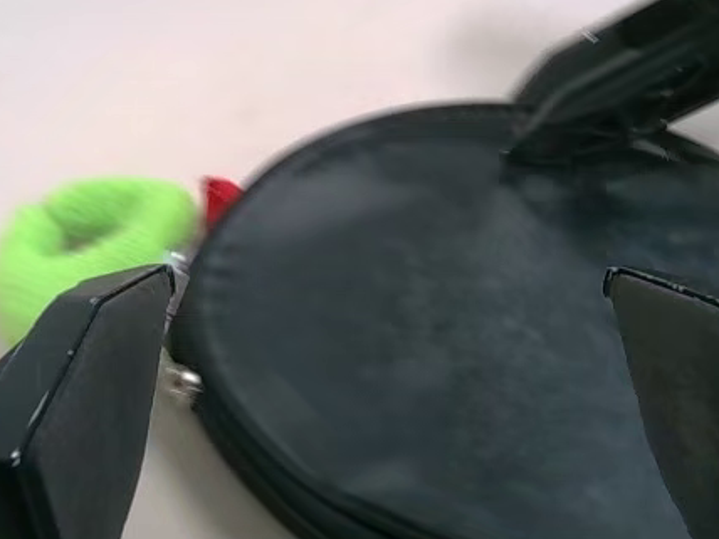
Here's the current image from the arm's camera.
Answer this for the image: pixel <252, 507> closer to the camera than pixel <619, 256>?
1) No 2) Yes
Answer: 2
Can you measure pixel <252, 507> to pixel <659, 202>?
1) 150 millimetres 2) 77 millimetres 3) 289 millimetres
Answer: 1
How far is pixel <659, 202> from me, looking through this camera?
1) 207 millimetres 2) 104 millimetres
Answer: 1
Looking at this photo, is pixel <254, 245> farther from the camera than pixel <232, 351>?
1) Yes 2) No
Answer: 1
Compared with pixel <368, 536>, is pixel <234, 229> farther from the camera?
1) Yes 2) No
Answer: 1
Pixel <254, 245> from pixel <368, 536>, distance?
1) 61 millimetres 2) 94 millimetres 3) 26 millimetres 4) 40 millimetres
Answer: 2
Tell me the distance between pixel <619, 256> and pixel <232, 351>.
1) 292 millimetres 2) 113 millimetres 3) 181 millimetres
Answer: 2
